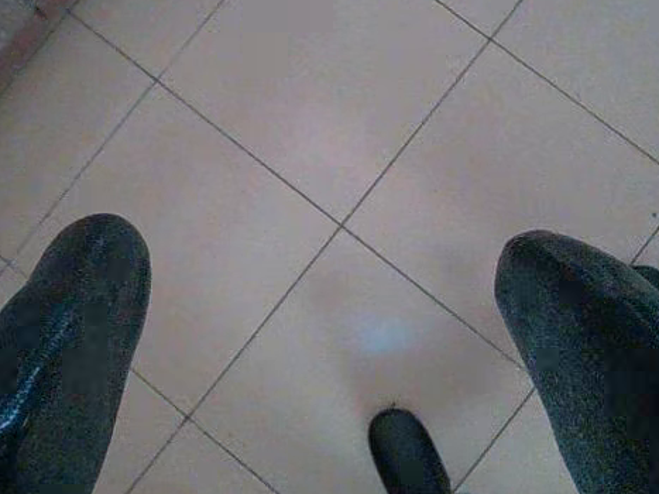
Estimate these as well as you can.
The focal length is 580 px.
For the spot at (579, 165) versus the spot at (627, 465), closer to the camera is the spot at (627, 465).
The straight-line distance between the spot at (508, 2) and the spot at (237, 318) is 501 millimetres.
Measured from the camera, the spot at (508, 2) is 701 millimetres away.
